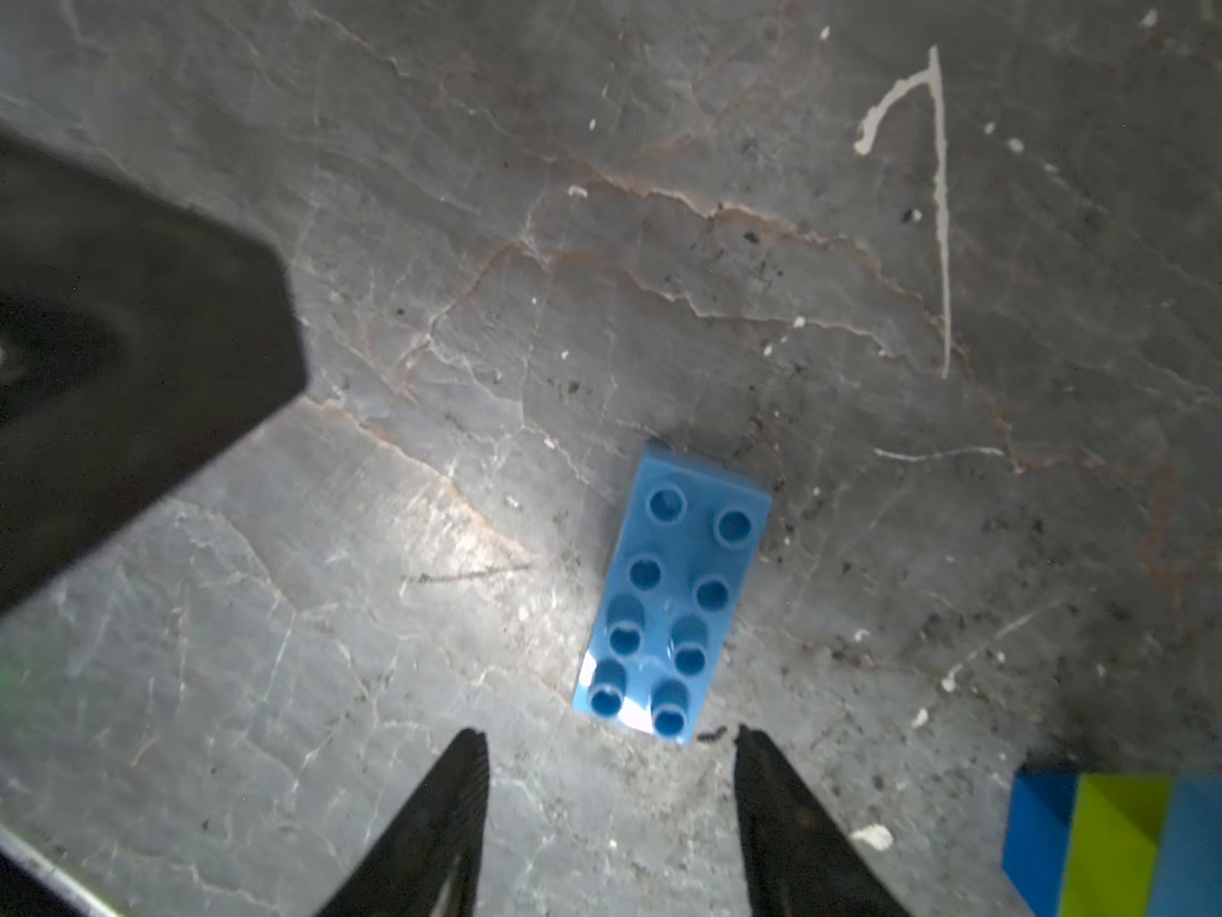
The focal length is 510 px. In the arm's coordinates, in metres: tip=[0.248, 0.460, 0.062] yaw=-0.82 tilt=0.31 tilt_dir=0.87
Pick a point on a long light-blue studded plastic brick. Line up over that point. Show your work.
Long light-blue studded plastic brick: at (672, 604)
Spot straight below the gripper: (625, 671)
Gap right in the image: about 0.011 m
Gap up in the image: about 0.016 m
Image right, in the arm's axes = (cos(yaw), sin(yaw)) = (cos(-0.82), sin(-0.82)) = (0.682, -0.731)
Image up, in the arm's axes = (-sin(yaw), cos(yaw)) = (0.731, 0.682)
Move = gap right * image right + gap up * image up = 0.011 * (0.682, -0.731) + 0.016 * (0.731, 0.682) = (0.019, 0.003) m
New position = tip + move = (0.248, 0.460) + (0.019, 0.003) = (0.267, 0.463) m
Length of the move = sqrt(0.019^2 + 0.003^2) = 0.019 m
Lined up already (within 0.02 m)? 0.019 < 0.02, so yes
